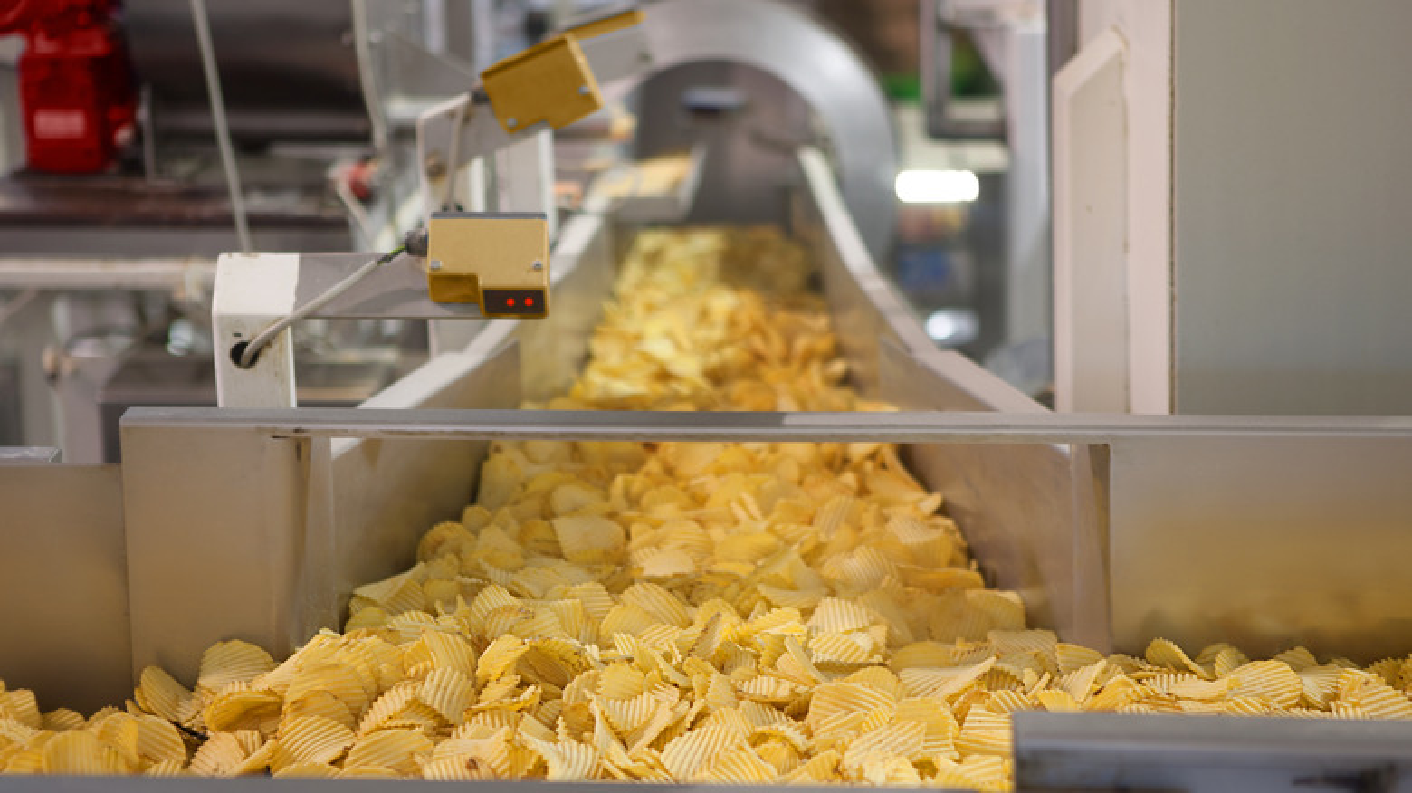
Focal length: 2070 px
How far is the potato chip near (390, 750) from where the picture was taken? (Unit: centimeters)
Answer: 117.8 cm
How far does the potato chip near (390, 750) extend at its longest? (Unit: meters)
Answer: 0.050 m
